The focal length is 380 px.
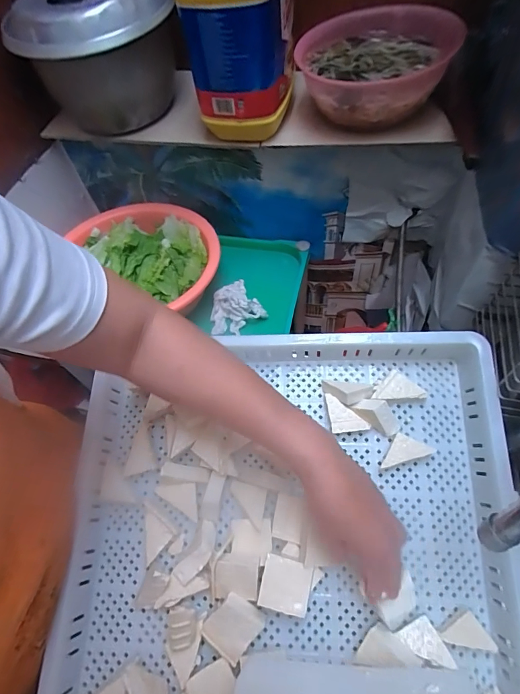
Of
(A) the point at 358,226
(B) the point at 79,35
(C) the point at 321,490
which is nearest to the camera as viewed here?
(C) the point at 321,490

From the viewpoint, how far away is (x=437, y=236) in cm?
71.1

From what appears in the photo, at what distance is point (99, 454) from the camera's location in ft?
1.487

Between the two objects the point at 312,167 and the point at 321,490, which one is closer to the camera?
the point at 321,490

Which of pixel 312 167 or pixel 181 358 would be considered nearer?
pixel 181 358

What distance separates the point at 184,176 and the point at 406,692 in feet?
2.612

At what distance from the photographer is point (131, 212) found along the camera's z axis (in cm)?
81.3

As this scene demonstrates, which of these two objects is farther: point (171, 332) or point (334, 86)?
point (334, 86)

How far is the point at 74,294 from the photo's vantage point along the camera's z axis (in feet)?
0.836

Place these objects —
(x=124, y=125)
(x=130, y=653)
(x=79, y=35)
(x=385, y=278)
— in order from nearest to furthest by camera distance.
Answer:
(x=130, y=653) → (x=79, y=35) → (x=124, y=125) → (x=385, y=278)

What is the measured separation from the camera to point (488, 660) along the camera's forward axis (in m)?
0.387

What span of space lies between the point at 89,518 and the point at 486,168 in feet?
2.177

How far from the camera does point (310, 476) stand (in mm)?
328

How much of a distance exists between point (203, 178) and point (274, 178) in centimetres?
13.9

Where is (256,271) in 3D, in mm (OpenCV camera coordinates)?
(-7, -169, 852)

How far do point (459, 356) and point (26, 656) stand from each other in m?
0.545

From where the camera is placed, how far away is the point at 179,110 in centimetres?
63.1

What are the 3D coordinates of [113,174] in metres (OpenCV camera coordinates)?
(-0.307, -0.360, 0.783)

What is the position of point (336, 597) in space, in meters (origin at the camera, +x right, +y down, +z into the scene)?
(0.084, 0.274, 0.410)

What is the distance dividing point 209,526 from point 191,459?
80 mm

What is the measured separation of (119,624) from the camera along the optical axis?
1.331 ft

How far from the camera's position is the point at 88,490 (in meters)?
0.428

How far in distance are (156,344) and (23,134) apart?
1.988 feet
